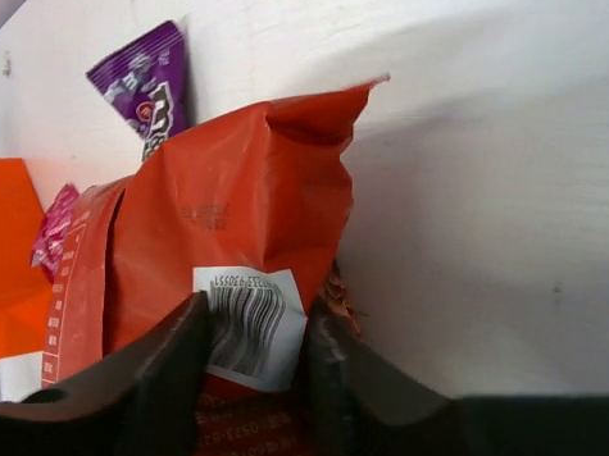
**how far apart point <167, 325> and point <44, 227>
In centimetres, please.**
38.9 centimetres

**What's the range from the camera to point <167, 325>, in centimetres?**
11.0 centimetres

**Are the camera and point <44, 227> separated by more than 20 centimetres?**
yes

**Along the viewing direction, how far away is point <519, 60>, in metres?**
0.146 metres

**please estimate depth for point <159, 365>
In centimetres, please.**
8.6 centimetres

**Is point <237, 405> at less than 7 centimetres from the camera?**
no

